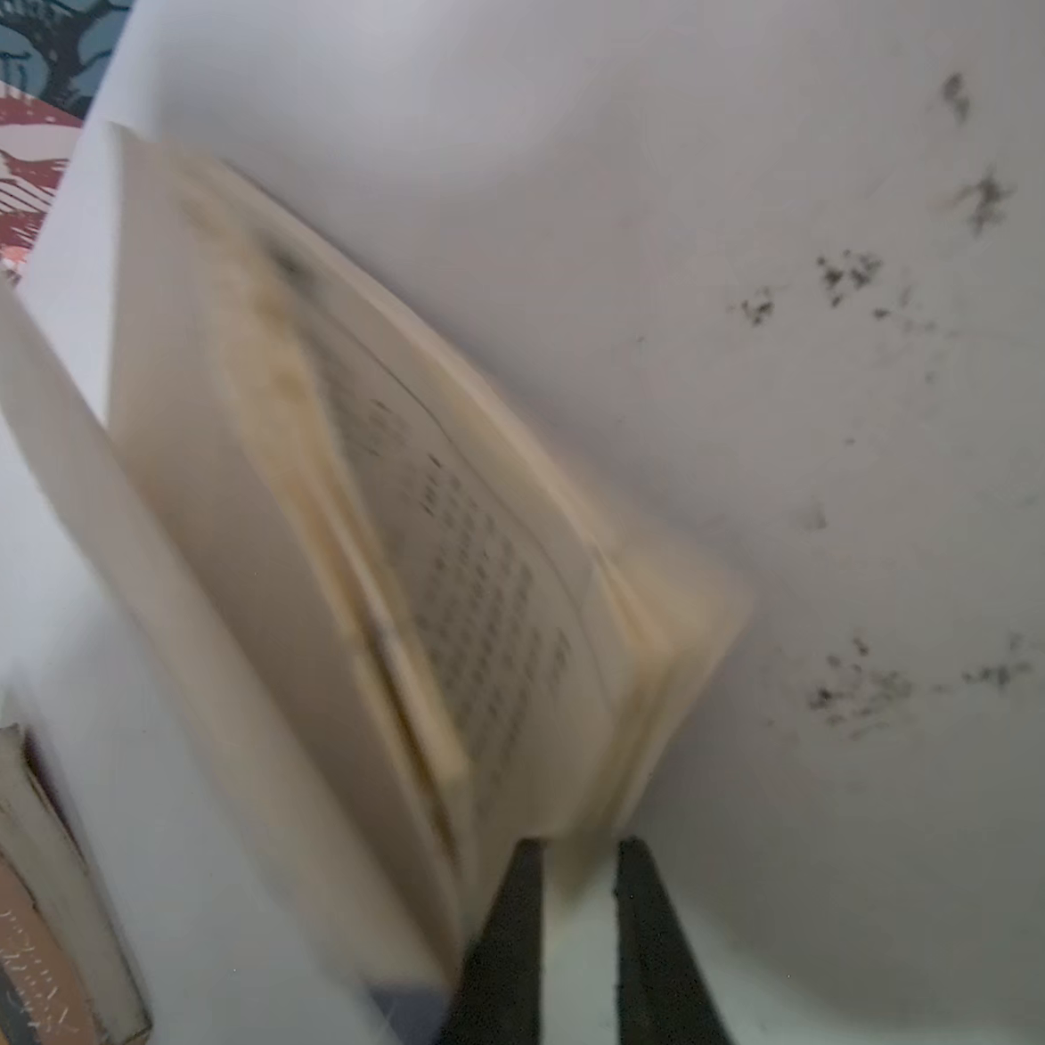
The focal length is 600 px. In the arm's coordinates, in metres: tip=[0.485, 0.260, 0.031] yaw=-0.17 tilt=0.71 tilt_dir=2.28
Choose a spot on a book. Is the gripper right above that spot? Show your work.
Book: pixel (33, 1000)
Going straight down, the gripper lands at: (622, 832)
Gap right in the image ~ -0.271 m
Gap up in the image ~ -0.139 m
Image right, in the arm's axes = (cos(yaw), sin(yaw)) = (cos(-0.17), sin(-0.17)) = (0.986, -0.169)
Image up, in the arm's axes = (-sin(yaw), cos(yaw)) = (0.169, 0.986)
Move = gap right * image right + gap up * image up = -0.271 * (0.986, -0.169) + (-0.139) * (0.169, 0.986) = (-0.291, -0.091) m
New position = tip + move = (0.485, 0.260) + (-0.291, -0.091) = (0.194, 0.169) m
Length of the move = sqrt((-0.291)**2 + (-0.091)**2) = 0.305 m
Lined up (within 0.02 m)? 0.305 >= 0.02, so no
